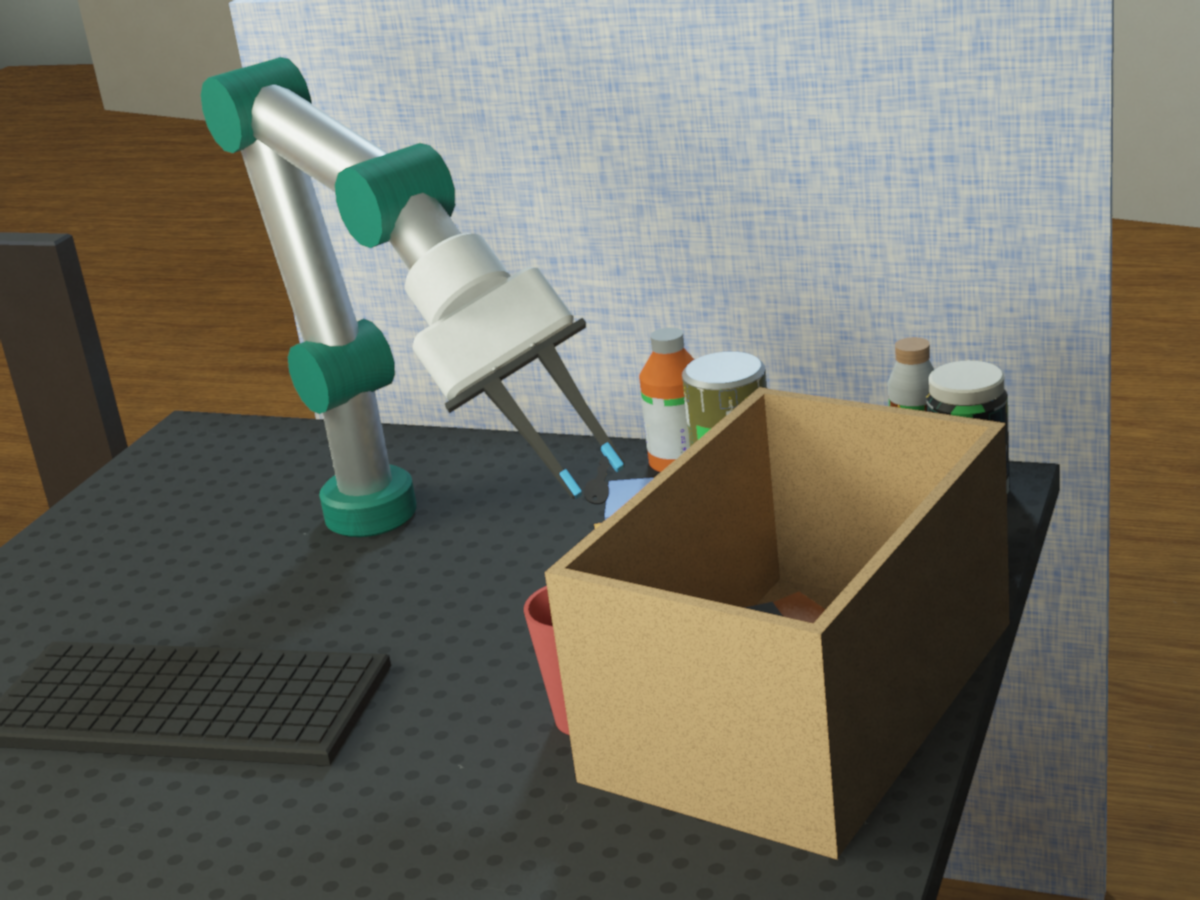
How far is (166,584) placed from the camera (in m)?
1.567

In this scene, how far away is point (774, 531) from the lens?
142.4 centimetres

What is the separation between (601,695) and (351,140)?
1.664 feet

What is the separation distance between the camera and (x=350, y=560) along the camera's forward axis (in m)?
1.567

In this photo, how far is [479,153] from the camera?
6.426 ft

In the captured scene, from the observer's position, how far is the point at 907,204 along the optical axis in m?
1.809

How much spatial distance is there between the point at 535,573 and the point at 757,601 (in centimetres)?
20.2

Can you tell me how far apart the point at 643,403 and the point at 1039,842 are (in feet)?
2.789

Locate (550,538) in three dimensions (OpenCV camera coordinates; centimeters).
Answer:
(-4.3, 7.8, 155.9)

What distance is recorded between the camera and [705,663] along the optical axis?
3.682 ft

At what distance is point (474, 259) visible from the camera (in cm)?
133.7

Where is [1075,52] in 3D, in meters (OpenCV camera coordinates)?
(0.450, -0.376, 1.680)

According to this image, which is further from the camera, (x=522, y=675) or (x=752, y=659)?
(x=522, y=675)

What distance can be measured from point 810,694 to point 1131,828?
130.4cm

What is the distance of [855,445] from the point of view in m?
1.347

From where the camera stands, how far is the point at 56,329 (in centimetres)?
238.7

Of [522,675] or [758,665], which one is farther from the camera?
[522,675]

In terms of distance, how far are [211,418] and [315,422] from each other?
0.124 metres

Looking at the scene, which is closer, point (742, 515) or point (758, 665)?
point (758, 665)

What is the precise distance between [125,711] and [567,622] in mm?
398

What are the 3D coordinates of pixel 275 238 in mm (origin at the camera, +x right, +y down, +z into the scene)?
(-278, -181, 1523)
